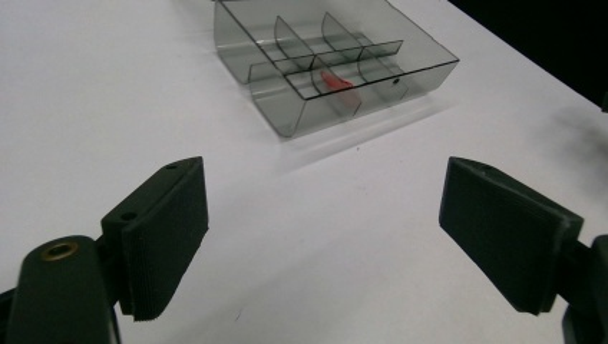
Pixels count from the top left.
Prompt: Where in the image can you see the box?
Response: (333, 60)

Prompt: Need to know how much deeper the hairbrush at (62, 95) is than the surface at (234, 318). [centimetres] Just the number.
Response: not found

